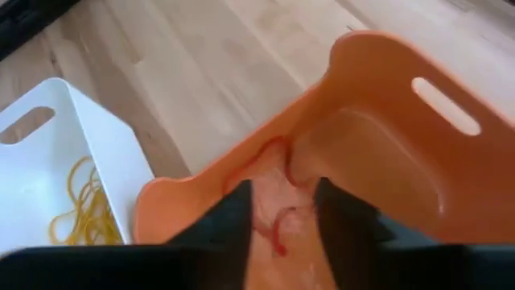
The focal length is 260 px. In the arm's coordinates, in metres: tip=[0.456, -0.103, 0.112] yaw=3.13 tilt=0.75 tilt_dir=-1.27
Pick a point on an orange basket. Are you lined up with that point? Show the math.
Orange basket: at (371, 139)
Where the gripper would land if lowered straight down: (315, 214)
Gap right in the picture ≈ 0.050 m
Gap up in the picture ≈ 0.060 m
Picture right, in the arm's axes = (cos(yaw), sin(yaw)) = (cos(3.13), sin(3.13)) = (-1.000, 0.012)
Picture up, in the arm's axes = (-sin(yaw), cos(yaw)) = (-0.012, -1.000)
Move = gap right × picture right + gap up × picture up = 0.050 × (-1.000, 0.012) + 0.060 × (-0.012, -1.000) = (-0.051, -0.059) m
Target = tip + move = (0.456, -0.103) + (-0.051, -0.059) = (0.405, -0.162) m
Length of the move = √((-0.051)² + (-0.059)²) = 0.078 m
Lined up (within 0.02 m)? 0.078 ≥ 0.02, so no
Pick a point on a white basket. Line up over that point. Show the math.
White basket: at (27, 192)
Where the gripper would land if lowered straight down: (315, 214)
Gap right in the picture ≈ -0.296 m
Gap up in the picture ≈ 0.027 m
Picture right, in the arm's axes = (cos(yaw), sin(yaw)) = (cos(3.13), sin(3.13)) = (-1.000, 0.012)
Picture up, in the arm's axes = (-sin(yaw), cos(yaw)) = (-0.012, -1.000)
Move = gap right × picture right + gap up × picture up = -0.296 × (-1.000, 0.012) + 0.027 × (-0.012, -1.000) = (0.296, -0.031) m
Target = tip + move = (0.456, -0.103) + (0.296, -0.031) = (0.752, -0.134) m
Length of the move = √(0.296² + (-0.031)²) = 0.298 m
Already lined up (within 0.02 m)? 0.298 ≥ 0.02, so no
